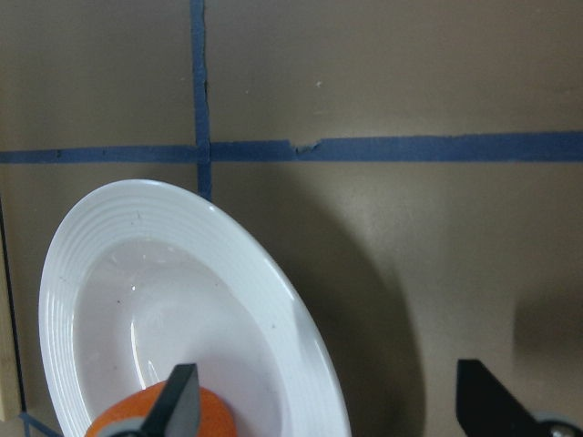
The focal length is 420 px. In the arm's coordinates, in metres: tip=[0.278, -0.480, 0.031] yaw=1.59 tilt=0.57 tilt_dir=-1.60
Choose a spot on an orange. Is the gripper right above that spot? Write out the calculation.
Orange: at (217, 423)
Spot straight below the gripper: (324, 370)
Gap right in the picture: about -0.070 m
Gap up in the picture: about -0.050 m
Picture right, in the arm's axes = (cos(yaw), sin(yaw)) = (cos(1.59), sin(1.59)) = (-0.019, 1.000)
Picture up, in the arm's axes = (-sin(yaw), cos(yaw)) = (-1.000, -0.019)
Move = gap right * picture right + gap up * picture up = -0.070 * (-0.019, 1.000) + (-0.050) * (-1.000, -0.019) = (0.051, -0.069) m
Target = tip + move = (0.278, -0.480) + (0.051, -0.069) = (0.329, -0.549) m
Length of the move = sqrt(0.051^2 + (-0.069)^2) = 0.086 m
Lined up (within 0.02 m)? 0.086 >= 0.02, so no
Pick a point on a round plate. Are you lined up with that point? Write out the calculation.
Round plate: at (155, 284)
Spot straight below the gripper: (324, 370)
Gap right in the picture: about -0.122 m
Gap up in the picture: about 0.014 m
Picture right, in the arm's axes = (cos(yaw), sin(yaw)) = (cos(1.59), sin(1.59)) = (-0.019, 1.000)
Picture up, in the arm's axes = (-sin(yaw), cos(yaw)) = (-1.000, -0.019)
Move = gap right * picture right + gap up * picture up = -0.122 * (-0.019, 1.000) + 0.014 * (-1.000, -0.019) = (-0.012, -0.122) m
Target = tip + move = (0.278, -0.480) + (-0.012, -0.122) = (0.266, -0.602) m
Length of the move = sqrt((-0.012)^2 + (-0.122)^2) = 0.123 m
Lined up (within 0.02 m)? 0.123 >= 0.02, so no
